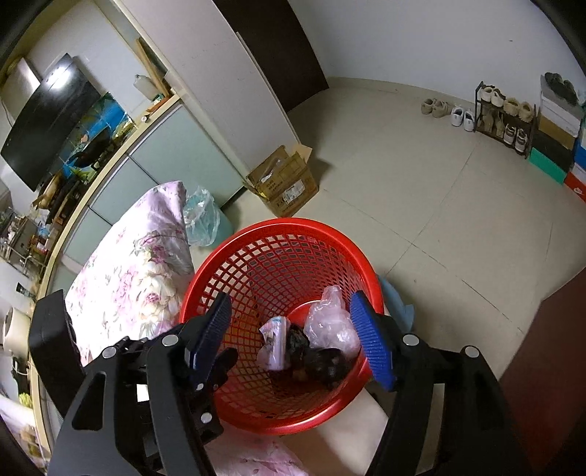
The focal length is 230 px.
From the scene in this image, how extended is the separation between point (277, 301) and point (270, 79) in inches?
76.68

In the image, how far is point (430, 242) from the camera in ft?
2.53

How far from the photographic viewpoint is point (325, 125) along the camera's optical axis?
1471 millimetres

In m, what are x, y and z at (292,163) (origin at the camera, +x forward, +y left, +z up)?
(0.985, -0.009, 0.351)

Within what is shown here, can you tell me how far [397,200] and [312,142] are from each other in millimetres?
763

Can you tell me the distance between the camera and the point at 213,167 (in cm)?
119.7

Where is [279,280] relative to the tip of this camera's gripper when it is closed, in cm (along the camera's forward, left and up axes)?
(17.0, 1.6, -1.7)

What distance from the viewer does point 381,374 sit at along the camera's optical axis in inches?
2.67

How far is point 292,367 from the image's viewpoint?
0.27 meters

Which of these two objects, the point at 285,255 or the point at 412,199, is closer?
the point at 285,255

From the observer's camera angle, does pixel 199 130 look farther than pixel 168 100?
Yes

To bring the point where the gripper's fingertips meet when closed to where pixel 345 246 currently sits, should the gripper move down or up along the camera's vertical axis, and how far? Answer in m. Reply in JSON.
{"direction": "up", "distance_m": 0.032}

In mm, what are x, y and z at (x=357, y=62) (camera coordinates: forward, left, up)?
(1417, -569, 1530)

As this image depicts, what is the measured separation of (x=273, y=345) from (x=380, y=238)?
29.01 inches

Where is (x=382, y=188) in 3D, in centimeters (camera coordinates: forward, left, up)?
(100.2, -43.9, 25.3)

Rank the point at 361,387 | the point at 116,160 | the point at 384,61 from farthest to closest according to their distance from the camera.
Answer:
the point at 384,61 > the point at 116,160 > the point at 361,387

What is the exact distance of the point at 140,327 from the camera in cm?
21.3

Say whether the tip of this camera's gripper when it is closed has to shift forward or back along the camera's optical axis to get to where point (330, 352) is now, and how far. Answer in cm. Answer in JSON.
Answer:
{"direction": "forward", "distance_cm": 11.8}

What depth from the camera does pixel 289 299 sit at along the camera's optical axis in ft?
1.10

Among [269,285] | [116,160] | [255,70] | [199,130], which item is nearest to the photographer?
[269,285]

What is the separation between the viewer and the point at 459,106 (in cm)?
97.5

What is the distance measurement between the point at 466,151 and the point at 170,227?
1.37m

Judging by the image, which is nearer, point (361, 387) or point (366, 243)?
point (361, 387)

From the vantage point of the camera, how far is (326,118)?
1524 millimetres

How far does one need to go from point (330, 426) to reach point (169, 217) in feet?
1.44

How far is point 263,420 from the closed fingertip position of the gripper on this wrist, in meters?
0.11

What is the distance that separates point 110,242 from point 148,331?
0.34 m
